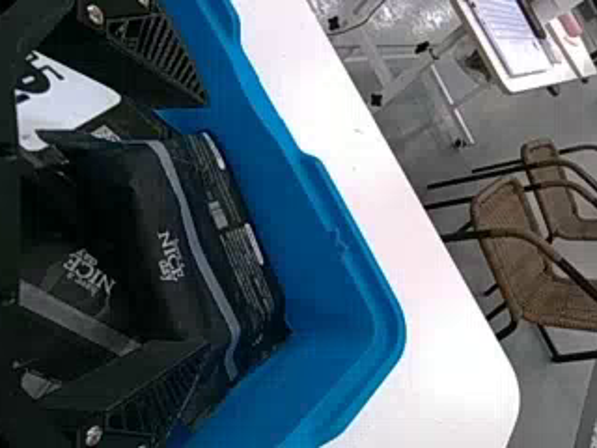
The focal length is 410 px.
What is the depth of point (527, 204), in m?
1.405
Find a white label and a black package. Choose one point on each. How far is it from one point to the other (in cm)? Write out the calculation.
White label: at (62, 98), depth ≈ 19.4 cm
Black package: at (161, 206), depth ≈ 17.7 cm
Offset in the image plane ≈ 7.8 cm
Depth offset = 19.4 - 17.7 = 1.7 cm
Straight-line distance = √(offset in the image plane² + depth offset²) = √(7.8² + 1.7²) = 8.0 cm
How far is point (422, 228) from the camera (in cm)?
40.6
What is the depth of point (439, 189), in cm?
192.4
